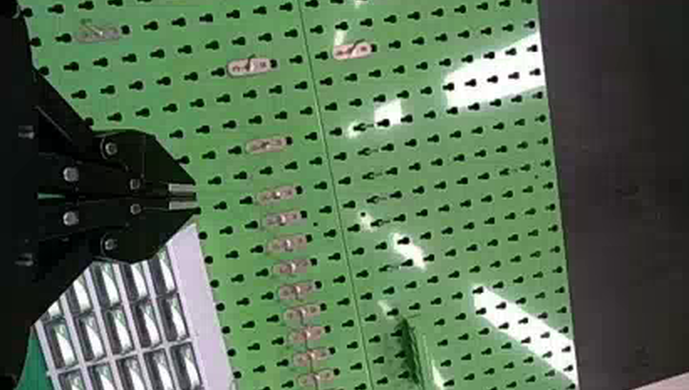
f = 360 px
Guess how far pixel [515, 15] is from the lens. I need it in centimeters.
74.9cm.
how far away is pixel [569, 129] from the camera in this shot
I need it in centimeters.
86.6cm.
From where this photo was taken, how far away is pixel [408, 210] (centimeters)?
75.4cm.
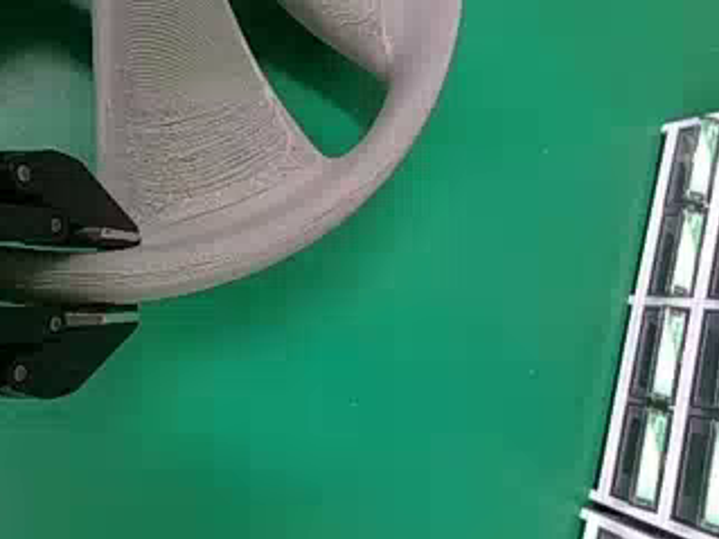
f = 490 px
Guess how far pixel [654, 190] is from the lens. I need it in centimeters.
43.5cm.
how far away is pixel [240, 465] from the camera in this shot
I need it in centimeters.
22.6cm.
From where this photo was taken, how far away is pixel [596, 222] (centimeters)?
39.4cm.
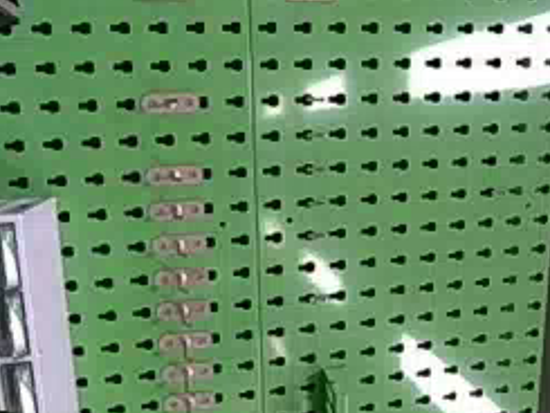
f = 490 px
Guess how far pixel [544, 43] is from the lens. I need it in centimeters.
75.5cm.
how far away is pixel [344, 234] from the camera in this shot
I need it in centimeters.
74.8cm.
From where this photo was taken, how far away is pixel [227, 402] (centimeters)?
74.1cm.
